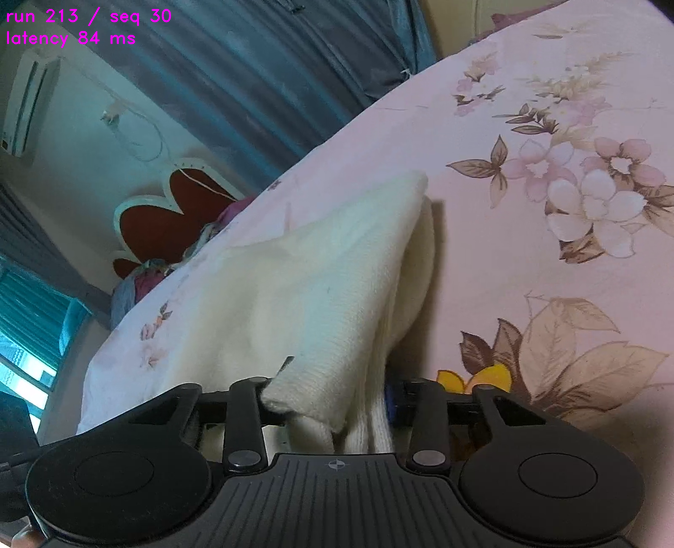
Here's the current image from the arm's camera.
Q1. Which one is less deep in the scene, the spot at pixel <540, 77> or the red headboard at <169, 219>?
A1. Of the spot at pixel <540, 77> and the red headboard at <169, 219>, the camera is closer to the spot at pixel <540, 77>.

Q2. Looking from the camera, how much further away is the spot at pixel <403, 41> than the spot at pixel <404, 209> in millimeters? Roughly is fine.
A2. The spot at pixel <403, 41> is more remote from the camera than the spot at pixel <404, 209> by 840 millimetres.

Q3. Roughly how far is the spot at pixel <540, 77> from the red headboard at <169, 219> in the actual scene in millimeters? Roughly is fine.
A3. The direct distance between the spot at pixel <540, 77> and the red headboard at <169, 219> works out to 2003 millimetres.

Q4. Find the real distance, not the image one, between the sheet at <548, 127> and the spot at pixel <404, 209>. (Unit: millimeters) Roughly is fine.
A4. A string stretched from the sheet at <548, 127> to the spot at pixel <404, 209> would measure 132 millimetres.

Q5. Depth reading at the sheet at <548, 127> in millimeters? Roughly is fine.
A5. The image puts the sheet at <548, 127> at a depth of 154 millimetres.

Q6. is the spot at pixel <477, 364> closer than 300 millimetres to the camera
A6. Yes.

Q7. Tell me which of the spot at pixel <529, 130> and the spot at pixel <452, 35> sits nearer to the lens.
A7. Of the two, the spot at pixel <529, 130> and the spot at pixel <452, 35>, the one nearest the camera is the spot at pixel <529, 130>.

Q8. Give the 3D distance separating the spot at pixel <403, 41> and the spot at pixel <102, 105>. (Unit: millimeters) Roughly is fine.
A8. The real-world distance between the spot at pixel <403, 41> and the spot at pixel <102, 105> is approximately 1634 millimetres.

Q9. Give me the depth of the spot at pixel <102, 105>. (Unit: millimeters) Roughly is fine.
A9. The distance between the lens and the spot at pixel <102, 105> is 1183 millimetres.

